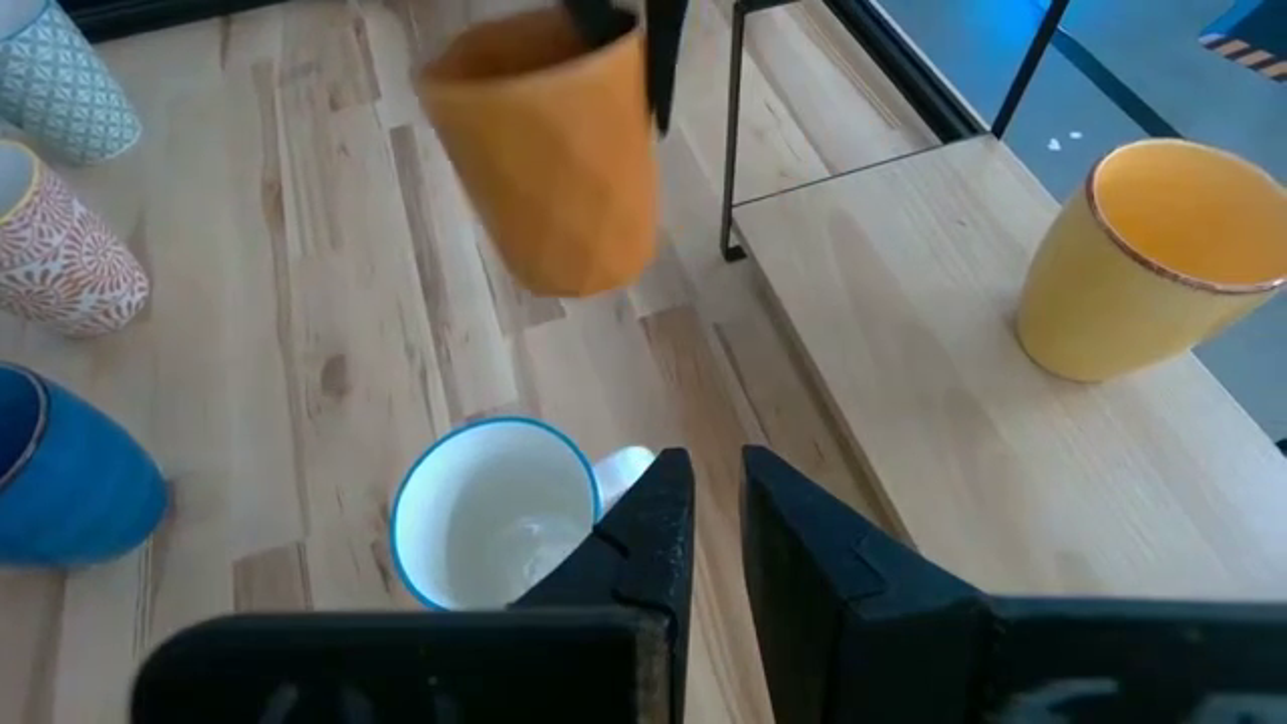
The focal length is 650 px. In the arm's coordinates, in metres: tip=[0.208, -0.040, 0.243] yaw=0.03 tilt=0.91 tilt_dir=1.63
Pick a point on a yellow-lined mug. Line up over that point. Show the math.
Yellow-lined mug: pixel (1137, 254)
Spot straight below the gripper: (700, 668)
Gap right in the picture ≈ 0.180 m
Gap up in the picture ≈ 0.134 m
Picture right, in the arm's axes = (cos(yaw), sin(yaw)) = (cos(0.03), sin(0.03)) = (1.000, 0.030)
Picture up, in the arm's axes = (-sin(yaw), cos(yaw)) = (-0.030, 1.000)
Move = gap right × picture right + gap up × picture up = 0.180 × (1.000, 0.030) + 0.134 × (-0.030, 1.000) = (0.176, 0.139) m
Target = tip + move = (0.208, -0.040) + (0.176, 0.139) = (0.384, 0.099) m
Distance to move = √(0.176² + 0.139²) = 0.224 m
Lined up to begin with (within 0.02 m)? 0.224 ≥ 0.02, so no
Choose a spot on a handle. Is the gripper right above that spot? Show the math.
Handle: pixel (618, 471)
Spot straight below the gripper: (700, 668)
Gap right in the picture ≈ -0.034 m
Gap up in the picture ≈ 0.067 m
Picture right, in the arm's axes = (cos(yaw), sin(yaw)) = (cos(0.03), sin(0.03)) = (1.000, 0.030)
Picture up, in the arm's axes = (-sin(yaw), cos(yaw)) = (-0.030, 1.000)
Move = gap right × picture right + gap up × picture up = -0.034 × (1.000, 0.030) + 0.067 × (-0.030, 1.000) = (-0.036, 0.066) m
Target = tip + move = (0.208, -0.040) + (-0.036, 0.066) = (0.172, 0.026) m
Distance to move = √((-0.036)² + 0.066²) = 0.075 m
Lined up (within 0.02 m)? 0.075 ≥ 0.02, so no
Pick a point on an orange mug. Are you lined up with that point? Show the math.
Orange mug: pixel (533, 99)
Spot straight below the gripper: (700, 668)
Gap right in the picture ≈ -0.053 m
Gap up in the picture ≈ 0.148 m
Picture right, in the arm's axes = (cos(yaw), sin(yaw)) = (cos(0.03), sin(0.03)) = (1.000, 0.030)
Picture up, in the arm's axes = (-sin(yaw), cos(yaw)) = (-0.030, 1.000)
Move = gap right × picture right + gap up × picture up = -0.053 × (1.000, 0.030) + 0.148 × (-0.030, 1.000) = (-0.057, 0.146) m
Target = tip + move = (0.208, -0.040) + (-0.057, 0.146) = (0.151, 0.106) m
Distance to move = √((-0.057)² + 0.146²) = 0.157 m
Lined up (within 0.02 m)? 0.157 ≥ 0.02, so no
